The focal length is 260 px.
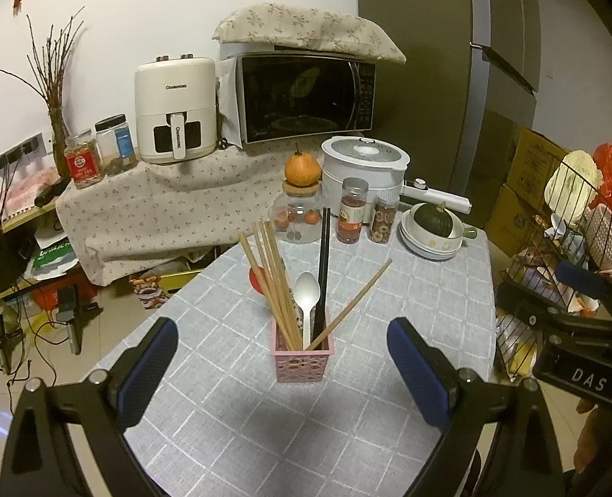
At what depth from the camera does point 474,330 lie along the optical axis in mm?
434

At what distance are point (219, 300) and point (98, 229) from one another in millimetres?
456

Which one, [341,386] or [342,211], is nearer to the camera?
[341,386]

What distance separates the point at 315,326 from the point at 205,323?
20.7cm

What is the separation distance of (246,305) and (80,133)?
24.78 inches

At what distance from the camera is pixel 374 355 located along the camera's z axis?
1.316 feet

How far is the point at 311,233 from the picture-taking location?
61.7cm

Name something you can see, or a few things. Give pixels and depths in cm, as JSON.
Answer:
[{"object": "white spoon", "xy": [307, 293], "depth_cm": 34.2}, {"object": "small pink utensil holder", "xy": [303, 360], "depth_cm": 31.7}, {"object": "grey checked tablecloth", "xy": [276, 441], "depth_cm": 28.6}, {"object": "air fryer", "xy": [174, 109], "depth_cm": 53.8}]

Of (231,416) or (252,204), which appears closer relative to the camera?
(231,416)

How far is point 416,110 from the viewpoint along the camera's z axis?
80.4 centimetres

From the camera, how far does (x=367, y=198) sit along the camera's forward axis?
617mm

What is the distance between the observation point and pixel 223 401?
323 mm

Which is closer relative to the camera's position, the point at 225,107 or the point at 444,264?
the point at 444,264

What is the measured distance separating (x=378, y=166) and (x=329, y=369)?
1.423 feet

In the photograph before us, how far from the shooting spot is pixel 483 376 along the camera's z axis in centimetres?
35.4

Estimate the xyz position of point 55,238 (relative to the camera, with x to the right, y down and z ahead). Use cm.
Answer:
(-77.8, -3.2, 54.2)

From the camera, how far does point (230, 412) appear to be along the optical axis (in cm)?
31.2

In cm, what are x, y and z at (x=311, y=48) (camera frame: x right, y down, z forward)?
(2.9, -53.3, 55.5)
